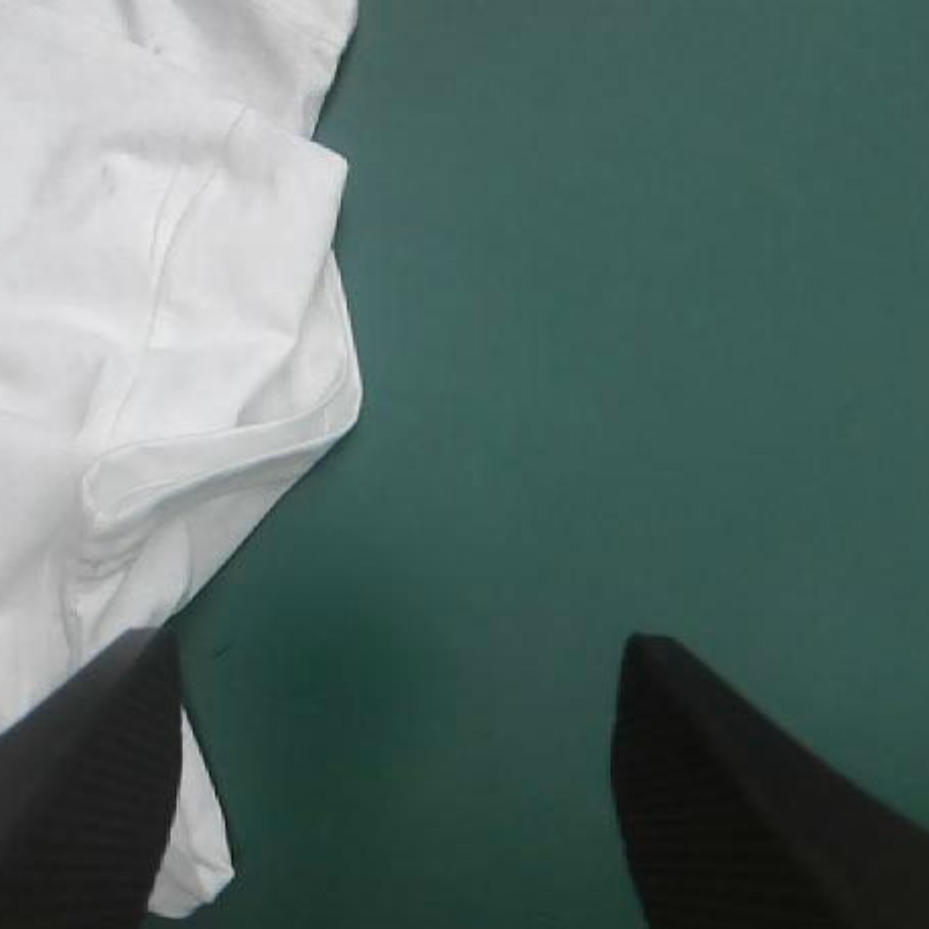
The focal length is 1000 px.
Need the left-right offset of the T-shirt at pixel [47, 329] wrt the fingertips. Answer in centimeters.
10.9 cm to the left
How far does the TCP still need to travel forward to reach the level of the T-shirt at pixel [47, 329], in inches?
8.1 in
